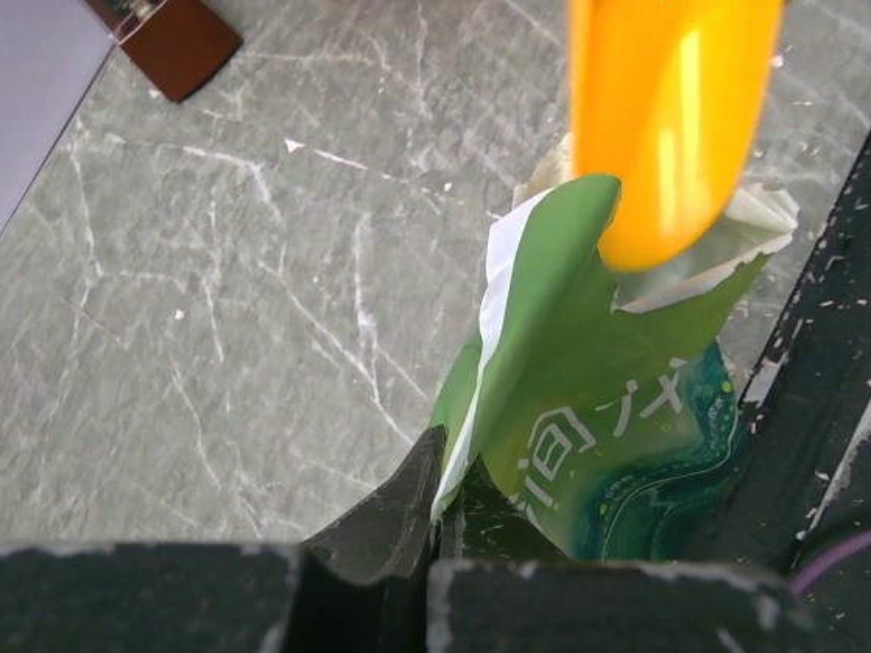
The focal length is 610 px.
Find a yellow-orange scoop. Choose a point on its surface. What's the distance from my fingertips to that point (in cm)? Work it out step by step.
Where the fingertips would meet: at (452, 445), depth ~ 14.9 cm
Yellow-orange scoop: at (667, 69), depth ~ 18.6 cm
Ahead = object depth - fingertip depth = 18.6 - 14.9 = 3.7 cm
Right of the fingertips ~ 6.5 cm
Down from the fingertips ~ -11.1 cm
Distance = sqrt(ahead**2 + right**2 + down**2) = sqrt(3.7**2 + 6.5**2 + (-11.1)**2) = 13.4 cm
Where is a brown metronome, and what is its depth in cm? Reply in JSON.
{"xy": [172, 35], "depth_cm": 53.8}
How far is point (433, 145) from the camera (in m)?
0.484
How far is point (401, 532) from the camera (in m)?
0.086
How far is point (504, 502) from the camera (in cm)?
9.9
